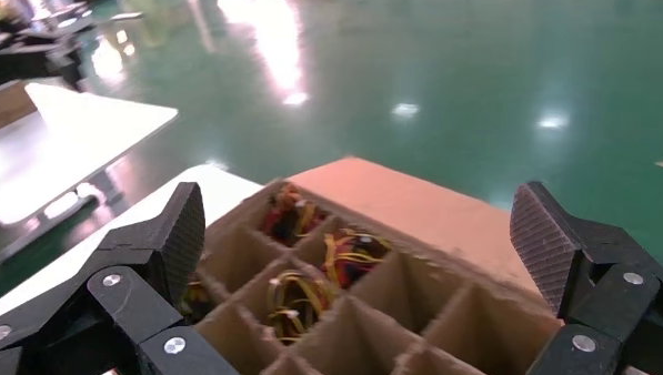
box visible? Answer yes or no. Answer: Yes
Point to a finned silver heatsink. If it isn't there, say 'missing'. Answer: missing
